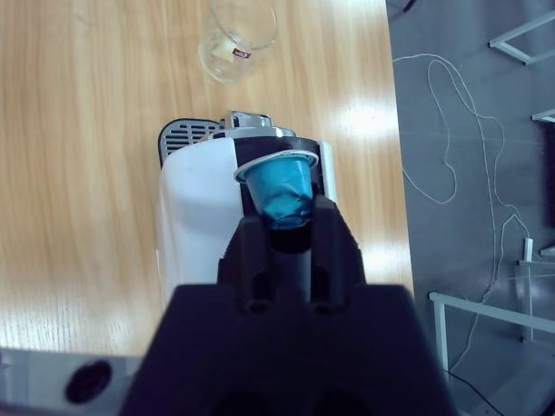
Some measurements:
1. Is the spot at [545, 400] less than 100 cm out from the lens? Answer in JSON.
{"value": false}
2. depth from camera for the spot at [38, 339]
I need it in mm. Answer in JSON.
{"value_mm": 254}
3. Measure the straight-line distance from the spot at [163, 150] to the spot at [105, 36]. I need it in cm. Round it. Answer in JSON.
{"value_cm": 14}
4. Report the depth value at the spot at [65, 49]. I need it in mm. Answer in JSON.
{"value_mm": 281}
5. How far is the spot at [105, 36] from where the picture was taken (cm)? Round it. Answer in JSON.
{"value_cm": 30}
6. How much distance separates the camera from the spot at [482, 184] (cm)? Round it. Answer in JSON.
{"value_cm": 197}
